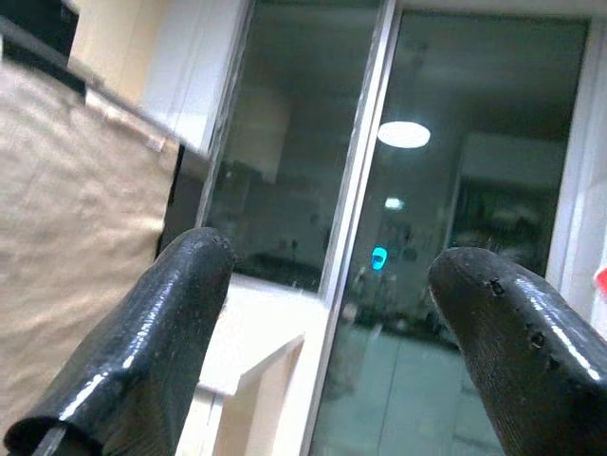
Query: Depth of the surface at 57,164 from the viewer? Use a full sentence.
Result: The surface at 57,164 has a depth from the camera of 295 millimeters.
Query: Order the surface at 218,284 and the surface at 82,350 by distance to the camera: which is closest? Use a full sentence.
Result: Out of the surface at 218,284 and the surface at 82,350, closest to the camera is the surface at 82,350.
Query: checking depth order, the surface at 103,286 or the surface at 32,286 nearer the camera? Use a full sentence.
Result: Between the surface at 103,286 and the surface at 32,286, the one closer to the camera is the surface at 32,286.
Query: Based on this photo, what's the distance between the surface at 218,284 and the surface at 82,350? Use a full sentence.
Result: From the surface at 218,284 to the surface at 82,350 it is 30 millimeters.
Query: Tell me the distance from the viewpoint to the surface at 42,264. Use a full sentence.
Result: The surface at 42,264 appears at a camera distance of 298 millimeters.
